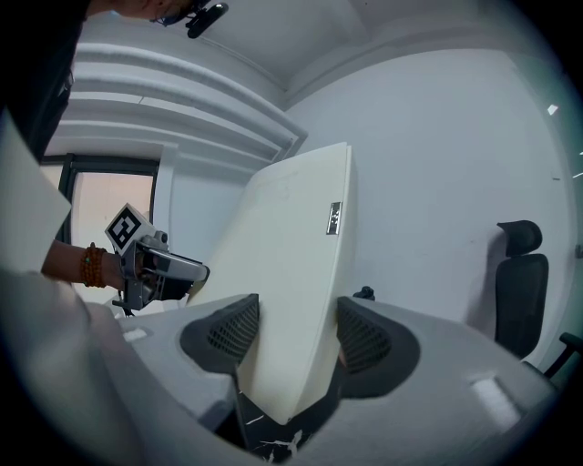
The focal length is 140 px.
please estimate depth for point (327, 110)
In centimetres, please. About 106.0 centimetres.
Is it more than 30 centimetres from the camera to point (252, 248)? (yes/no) No.
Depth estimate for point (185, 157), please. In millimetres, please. Roughly 908 millimetres.
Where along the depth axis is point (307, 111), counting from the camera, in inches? Approximately 48.1 inches.
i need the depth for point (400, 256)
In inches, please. Point (400, 256) sits about 27.9 inches away.
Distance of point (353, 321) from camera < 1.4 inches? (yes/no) No.
